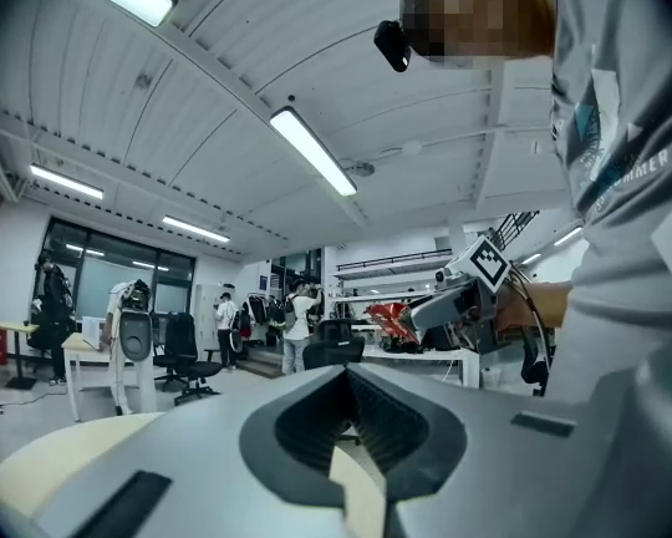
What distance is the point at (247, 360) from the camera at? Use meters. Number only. 4.07
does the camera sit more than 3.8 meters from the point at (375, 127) no
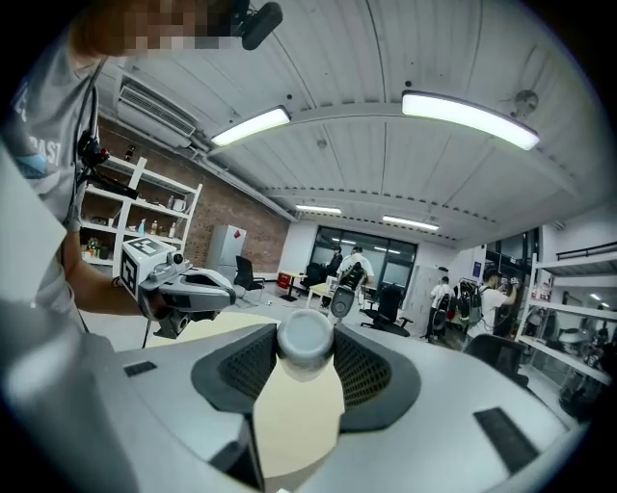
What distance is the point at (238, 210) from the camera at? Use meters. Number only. 3.67
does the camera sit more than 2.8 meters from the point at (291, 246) yes
